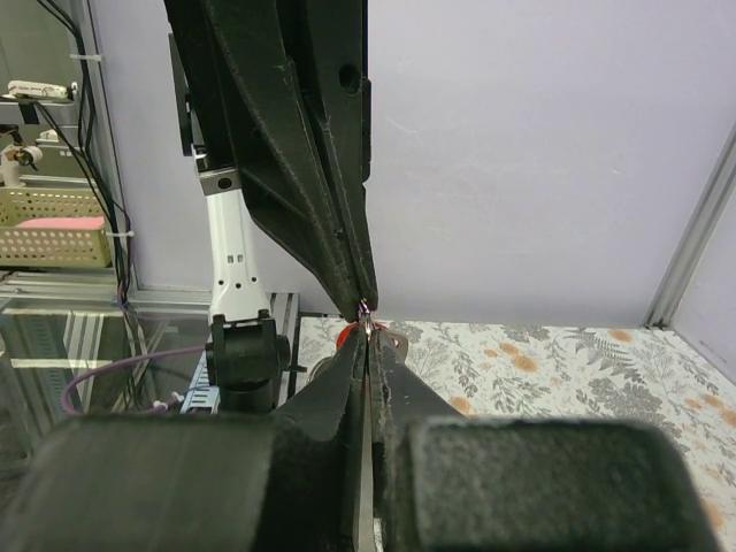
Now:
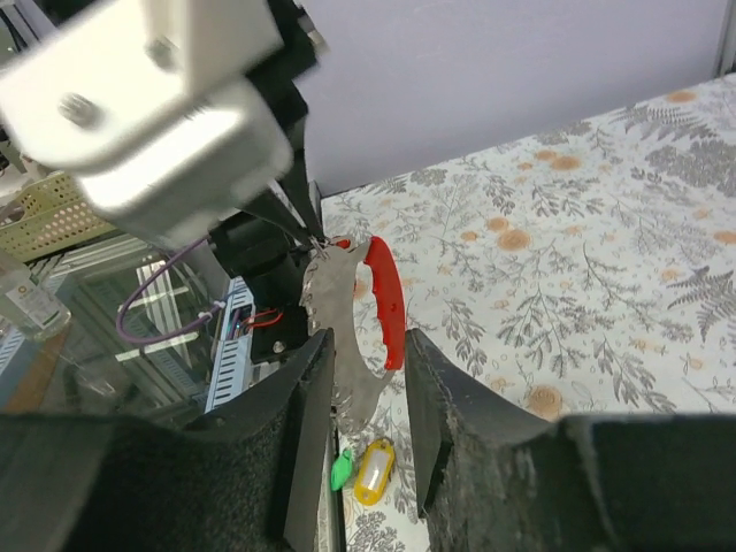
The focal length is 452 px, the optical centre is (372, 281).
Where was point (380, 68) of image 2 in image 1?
[393, 225]
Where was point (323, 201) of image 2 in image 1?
[304, 320]
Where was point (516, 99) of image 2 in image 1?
[494, 288]
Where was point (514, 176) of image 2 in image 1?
[480, 360]
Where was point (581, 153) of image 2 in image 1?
[538, 358]
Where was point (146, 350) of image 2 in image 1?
hidden
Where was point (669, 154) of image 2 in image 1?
[608, 387]
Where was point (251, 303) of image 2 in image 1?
[212, 406]
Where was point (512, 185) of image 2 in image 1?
[477, 369]
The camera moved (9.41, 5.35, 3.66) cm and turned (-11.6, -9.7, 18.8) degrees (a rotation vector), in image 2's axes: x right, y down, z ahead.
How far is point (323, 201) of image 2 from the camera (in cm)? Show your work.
Match in image 1: (304, 320)
Lens distortion: small
Corrected for the turn = (304, 320) rotated by (11.6, 9.7, -18.8) degrees = (381, 237)
Disparity in x = 381 - 323 = 58 px
Pixels from centre = 381 - 372 = 9 px
Depth = (focal length * move right - pixels from centre * move ahead) / disparity = (452 * 9.41 - 9 * 3.66) / 58 = (4253.32 - 32.94) / 58 = 4220.38 / 58 = 72.8 cm
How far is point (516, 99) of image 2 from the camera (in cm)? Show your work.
Match in image 1: (494, 288)
Lens distortion: small
Corrected for the turn = (494, 288) rotated by (11.6, 9.7, -18.8) degrees = (564, 137)
Disparity in x = 564 - 516 = 48 px
Pixels from centre = 564 - 372 = 192 px
Depth = (focal length * move right - pixels from centre * move ahead) / disparity = (452 * 9.41 - 192 * 3.66) / 48 = (4253.32 - 702.72) / 48 = 3550.6 / 48 = 74.0 cm
